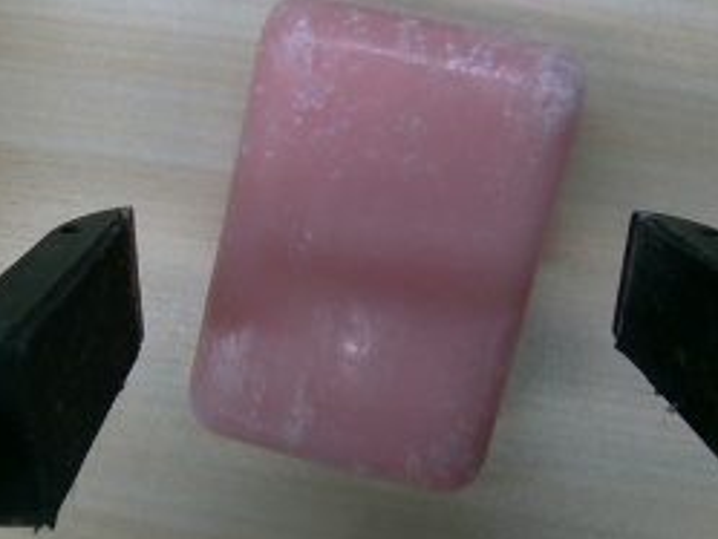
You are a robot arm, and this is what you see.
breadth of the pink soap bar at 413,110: 4.0 cm
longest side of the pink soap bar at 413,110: 6.0 cm
